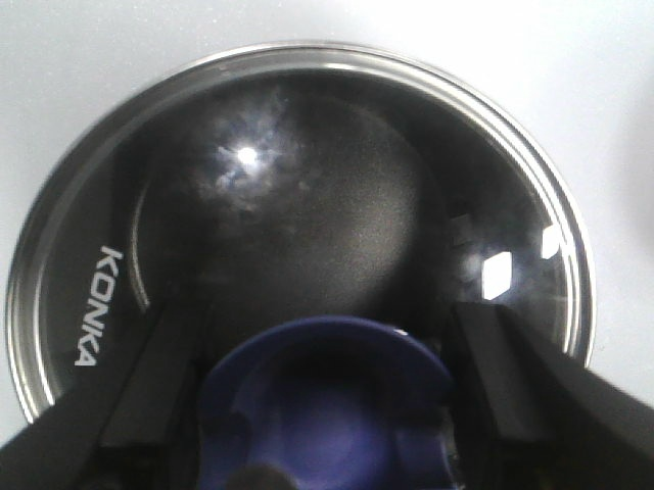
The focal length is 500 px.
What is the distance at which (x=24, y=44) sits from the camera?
0.686 feet

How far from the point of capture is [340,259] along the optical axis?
0.711 ft

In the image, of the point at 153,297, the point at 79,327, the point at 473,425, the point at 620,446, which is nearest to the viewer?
the point at 620,446

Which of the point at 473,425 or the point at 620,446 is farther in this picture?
the point at 473,425

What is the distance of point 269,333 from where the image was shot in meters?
0.10

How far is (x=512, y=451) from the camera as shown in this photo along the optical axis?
0.256ft

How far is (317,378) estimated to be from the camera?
4.29 inches

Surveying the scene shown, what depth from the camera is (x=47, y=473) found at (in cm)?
6.6

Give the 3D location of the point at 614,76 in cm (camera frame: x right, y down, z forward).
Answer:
(13.1, -6.7, 23.1)

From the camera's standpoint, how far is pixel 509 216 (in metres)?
0.18

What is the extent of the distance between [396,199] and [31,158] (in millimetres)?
160

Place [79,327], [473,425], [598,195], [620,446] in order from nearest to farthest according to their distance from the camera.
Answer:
[620,446] < [473,425] < [79,327] < [598,195]

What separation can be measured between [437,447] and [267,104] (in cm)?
13.3

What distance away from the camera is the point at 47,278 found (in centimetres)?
14.9

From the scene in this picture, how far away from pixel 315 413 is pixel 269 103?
0.12 metres

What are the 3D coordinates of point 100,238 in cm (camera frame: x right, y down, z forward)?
(-7.8, 0.5, 17.3)

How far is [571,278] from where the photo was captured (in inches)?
6.75

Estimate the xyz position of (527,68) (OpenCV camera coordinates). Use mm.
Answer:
(89, -68, 225)

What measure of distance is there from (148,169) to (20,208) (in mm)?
82

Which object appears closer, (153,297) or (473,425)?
(473,425)

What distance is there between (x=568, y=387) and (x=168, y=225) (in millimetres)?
157

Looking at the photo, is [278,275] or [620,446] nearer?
[620,446]

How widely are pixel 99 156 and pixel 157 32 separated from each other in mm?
75
